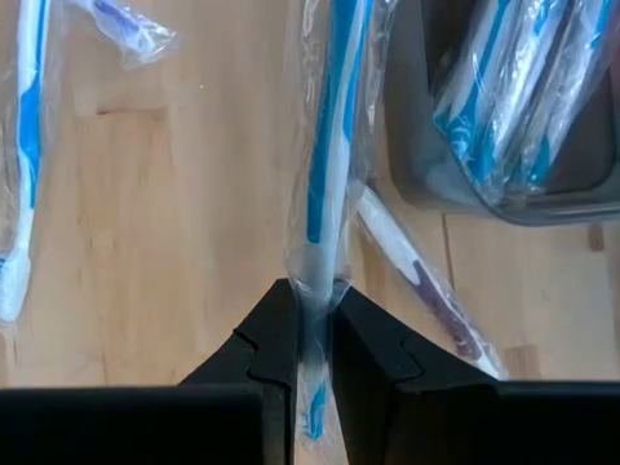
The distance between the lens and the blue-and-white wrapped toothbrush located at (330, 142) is 8 centimetres.
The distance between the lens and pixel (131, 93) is 20 centimetres.
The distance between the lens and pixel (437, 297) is 21 centimetres.
